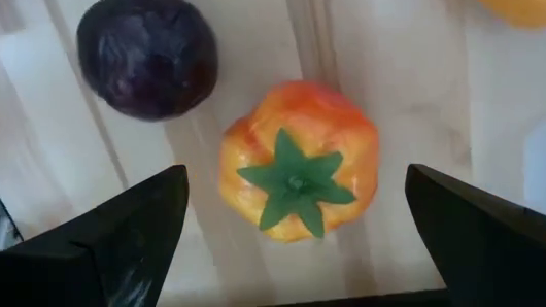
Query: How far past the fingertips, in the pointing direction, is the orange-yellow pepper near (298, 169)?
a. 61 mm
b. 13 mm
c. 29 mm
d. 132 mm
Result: c
